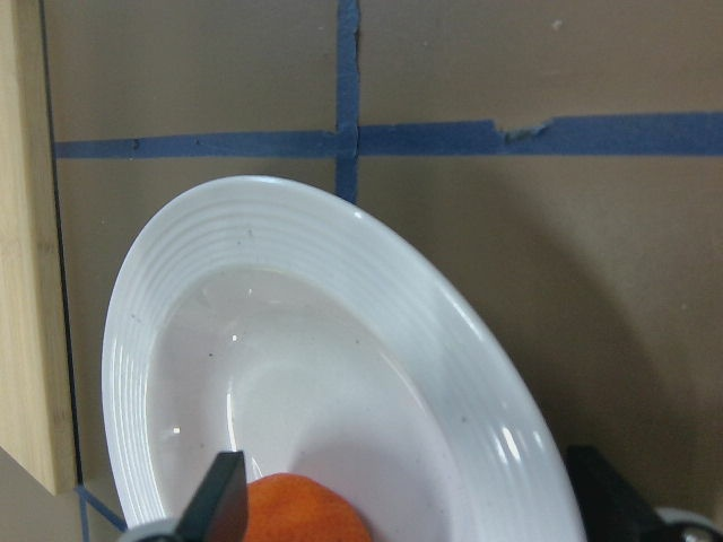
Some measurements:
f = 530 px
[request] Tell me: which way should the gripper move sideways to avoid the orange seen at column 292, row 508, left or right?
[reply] Right.
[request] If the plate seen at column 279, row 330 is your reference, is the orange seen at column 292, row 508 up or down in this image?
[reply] Down.
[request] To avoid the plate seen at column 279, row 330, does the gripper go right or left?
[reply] Right.
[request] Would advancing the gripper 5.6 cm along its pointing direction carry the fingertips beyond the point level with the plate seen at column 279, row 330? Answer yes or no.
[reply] Yes.
